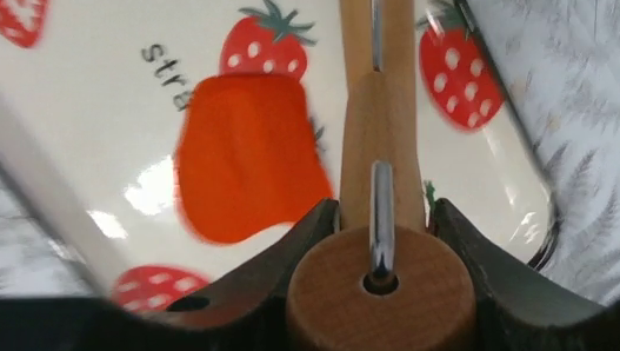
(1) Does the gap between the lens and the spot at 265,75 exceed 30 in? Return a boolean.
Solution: False
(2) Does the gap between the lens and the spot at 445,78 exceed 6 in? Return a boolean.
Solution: True
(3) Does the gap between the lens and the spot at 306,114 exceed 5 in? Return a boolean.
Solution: True
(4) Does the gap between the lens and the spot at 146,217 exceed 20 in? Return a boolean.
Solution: False
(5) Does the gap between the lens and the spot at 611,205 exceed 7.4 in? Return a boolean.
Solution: True
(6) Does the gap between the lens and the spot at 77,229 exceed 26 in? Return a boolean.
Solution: False
